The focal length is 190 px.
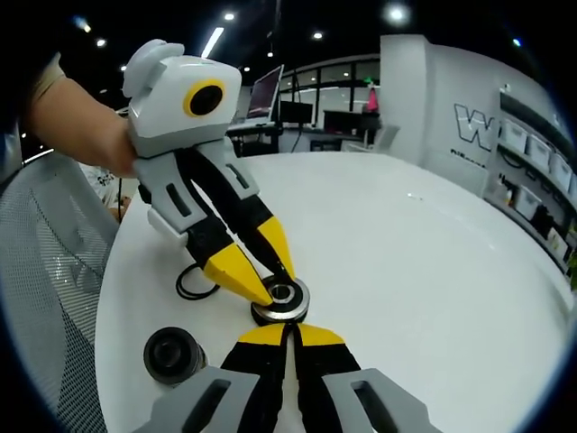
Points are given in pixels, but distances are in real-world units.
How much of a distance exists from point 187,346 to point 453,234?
39.6cm

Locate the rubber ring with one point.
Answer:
(263,312)

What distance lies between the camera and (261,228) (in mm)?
130

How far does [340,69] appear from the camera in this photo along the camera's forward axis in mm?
2757

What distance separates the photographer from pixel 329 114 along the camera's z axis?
2905mm

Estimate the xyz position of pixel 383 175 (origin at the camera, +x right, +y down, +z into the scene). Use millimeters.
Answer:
(281, -160, 514)

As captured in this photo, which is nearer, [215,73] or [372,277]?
[215,73]

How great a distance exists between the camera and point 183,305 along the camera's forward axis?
129 millimetres

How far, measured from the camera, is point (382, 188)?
403 millimetres

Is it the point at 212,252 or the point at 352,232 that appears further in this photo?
the point at 352,232

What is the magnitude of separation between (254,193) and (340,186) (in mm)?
284

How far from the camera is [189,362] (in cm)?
7.7

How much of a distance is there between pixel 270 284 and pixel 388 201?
11.95 inches

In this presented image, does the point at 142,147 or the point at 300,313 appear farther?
the point at 300,313

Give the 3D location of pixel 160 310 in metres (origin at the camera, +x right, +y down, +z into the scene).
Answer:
(-0.108, 0.068, 0.120)

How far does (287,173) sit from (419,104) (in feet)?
7.024

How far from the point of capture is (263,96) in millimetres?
641

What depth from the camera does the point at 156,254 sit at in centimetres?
17.5
